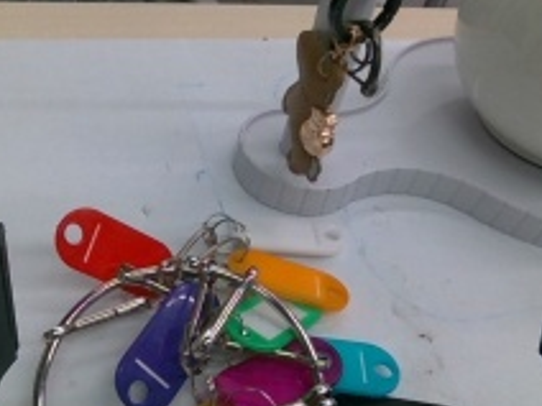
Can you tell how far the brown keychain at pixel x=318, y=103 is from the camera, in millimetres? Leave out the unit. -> 209
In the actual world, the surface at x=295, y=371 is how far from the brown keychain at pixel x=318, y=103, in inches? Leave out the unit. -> 4
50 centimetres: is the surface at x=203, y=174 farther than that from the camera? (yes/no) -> no
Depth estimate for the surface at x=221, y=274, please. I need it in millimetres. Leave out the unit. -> 191
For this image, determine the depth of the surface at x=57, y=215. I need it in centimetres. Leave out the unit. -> 22
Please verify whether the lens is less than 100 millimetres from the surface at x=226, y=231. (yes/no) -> no
